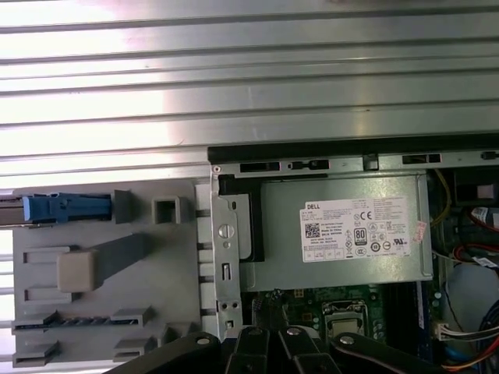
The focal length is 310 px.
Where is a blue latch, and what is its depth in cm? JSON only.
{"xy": [59, 208], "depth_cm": 23.8}
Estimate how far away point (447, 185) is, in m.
0.305
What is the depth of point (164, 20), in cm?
38.0
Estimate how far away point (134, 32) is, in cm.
37.8
